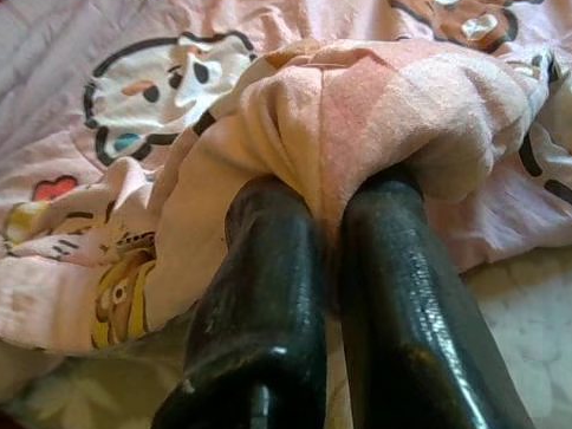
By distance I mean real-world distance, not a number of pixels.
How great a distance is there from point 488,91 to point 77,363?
374mm

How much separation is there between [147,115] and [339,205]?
0.439 m

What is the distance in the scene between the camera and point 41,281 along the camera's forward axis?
315mm

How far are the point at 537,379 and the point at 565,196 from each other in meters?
0.139

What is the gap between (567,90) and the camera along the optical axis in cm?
34.3

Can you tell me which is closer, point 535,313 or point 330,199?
point 330,199

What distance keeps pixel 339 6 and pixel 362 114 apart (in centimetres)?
52.6

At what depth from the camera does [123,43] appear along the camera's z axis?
540 mm

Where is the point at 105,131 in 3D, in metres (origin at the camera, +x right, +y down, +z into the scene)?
(-0.178, -0.082, 0.472)

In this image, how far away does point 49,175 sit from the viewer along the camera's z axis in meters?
0.449

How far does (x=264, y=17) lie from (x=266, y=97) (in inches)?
19.93

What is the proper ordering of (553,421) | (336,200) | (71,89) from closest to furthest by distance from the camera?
(336,200) → (553,421) → (71,89)

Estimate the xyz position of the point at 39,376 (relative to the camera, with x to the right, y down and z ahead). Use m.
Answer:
(-0.190, 0.124, 0.384)

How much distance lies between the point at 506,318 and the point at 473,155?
292 mm

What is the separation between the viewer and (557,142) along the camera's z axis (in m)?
0.367

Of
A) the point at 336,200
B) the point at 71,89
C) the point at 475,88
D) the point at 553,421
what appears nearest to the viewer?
the point at 336,200

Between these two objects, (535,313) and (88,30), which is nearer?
(535,313)

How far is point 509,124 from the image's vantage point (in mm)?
107

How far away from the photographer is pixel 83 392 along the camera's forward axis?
0.377m

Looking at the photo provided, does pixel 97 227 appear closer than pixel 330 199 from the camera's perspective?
No

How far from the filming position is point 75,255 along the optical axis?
31.8cm

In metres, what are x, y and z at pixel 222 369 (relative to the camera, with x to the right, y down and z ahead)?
(-0.009, 0.021, 0.067)

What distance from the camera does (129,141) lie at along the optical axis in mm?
460
